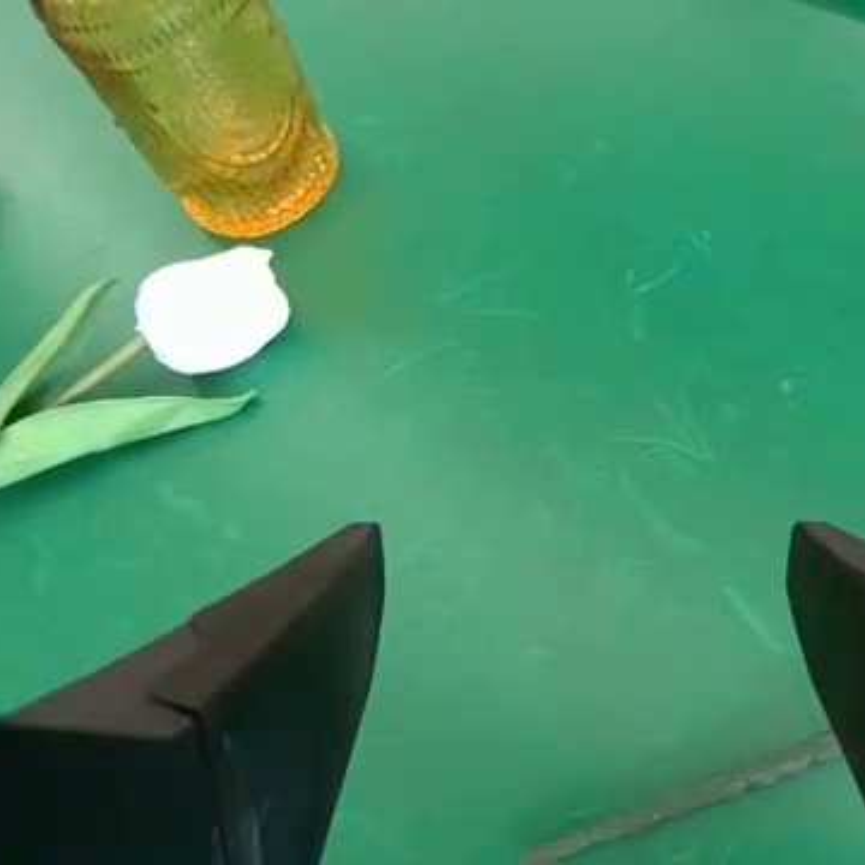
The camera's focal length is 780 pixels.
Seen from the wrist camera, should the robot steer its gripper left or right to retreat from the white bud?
right
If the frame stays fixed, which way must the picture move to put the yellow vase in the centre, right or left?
right
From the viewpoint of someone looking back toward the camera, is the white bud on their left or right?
right
